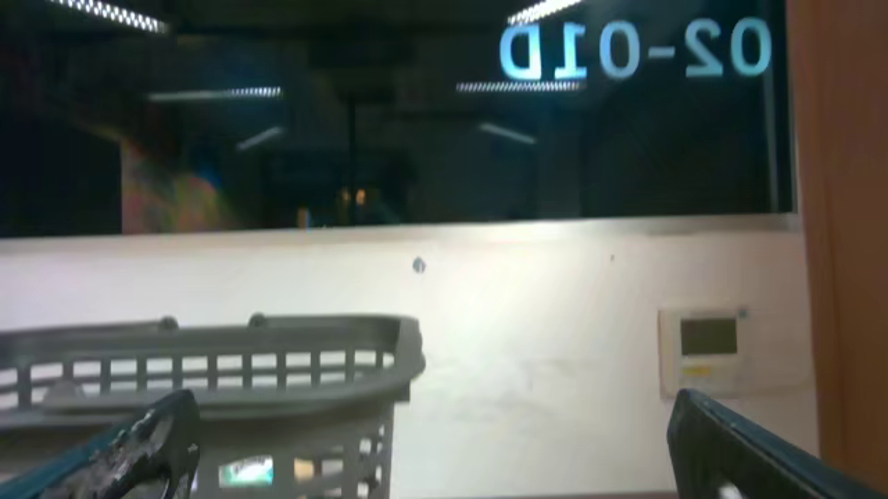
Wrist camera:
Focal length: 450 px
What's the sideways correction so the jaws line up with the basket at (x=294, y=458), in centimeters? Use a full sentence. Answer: Centering the tool tip on the basket at (x=294, y=458) calls for a sideways translation of 7 centimeters left.
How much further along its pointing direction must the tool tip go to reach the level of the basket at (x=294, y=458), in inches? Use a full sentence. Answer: The gripper's remaining advance to be level with the basket at (x=294, y=458) is 4 inches.
